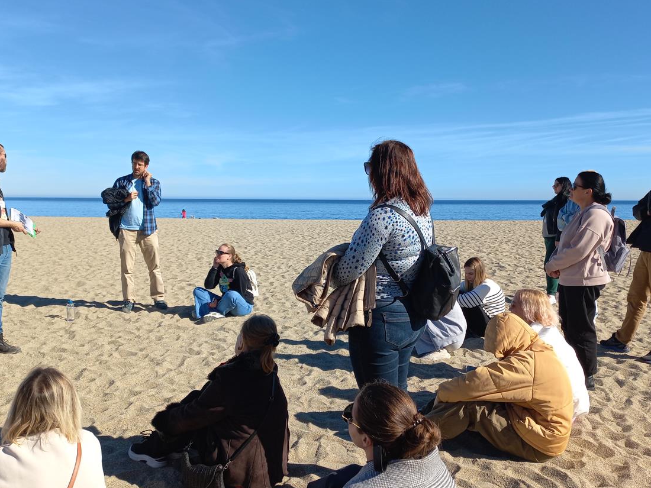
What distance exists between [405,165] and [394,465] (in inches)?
62.6

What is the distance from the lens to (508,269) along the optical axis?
11708 millimetres

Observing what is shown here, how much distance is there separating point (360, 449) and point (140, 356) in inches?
119

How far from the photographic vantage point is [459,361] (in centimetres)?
556

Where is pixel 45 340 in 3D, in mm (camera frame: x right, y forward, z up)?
(-3418, 6219, -1180)

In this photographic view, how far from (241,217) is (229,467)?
47.9m

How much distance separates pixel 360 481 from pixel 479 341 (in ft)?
15.4

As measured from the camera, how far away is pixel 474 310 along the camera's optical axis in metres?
5.79

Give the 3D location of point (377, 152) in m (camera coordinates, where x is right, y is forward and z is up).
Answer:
(0.30, 2.88, 0.52)

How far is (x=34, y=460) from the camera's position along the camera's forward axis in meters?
2.09

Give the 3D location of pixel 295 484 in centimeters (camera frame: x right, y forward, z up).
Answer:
(-19, 327, -156)

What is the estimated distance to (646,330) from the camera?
660 centimetres

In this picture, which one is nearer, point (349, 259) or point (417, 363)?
point (349, 259)

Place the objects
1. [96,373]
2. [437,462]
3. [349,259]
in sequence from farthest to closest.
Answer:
[96,373]
[349,259]
[437,462]

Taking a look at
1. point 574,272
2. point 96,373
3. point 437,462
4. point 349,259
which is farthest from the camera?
point 96,373

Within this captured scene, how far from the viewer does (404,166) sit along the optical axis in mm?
2853

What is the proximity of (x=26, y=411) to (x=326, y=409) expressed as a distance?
2.70m

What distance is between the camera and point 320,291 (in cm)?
293

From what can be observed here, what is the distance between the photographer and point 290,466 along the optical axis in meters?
3.47

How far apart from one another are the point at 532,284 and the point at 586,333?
5.81 m

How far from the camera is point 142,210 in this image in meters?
7.48

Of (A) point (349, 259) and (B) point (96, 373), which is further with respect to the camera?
(B) point (96, 373)

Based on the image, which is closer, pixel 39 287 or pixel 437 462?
pixel 437 462
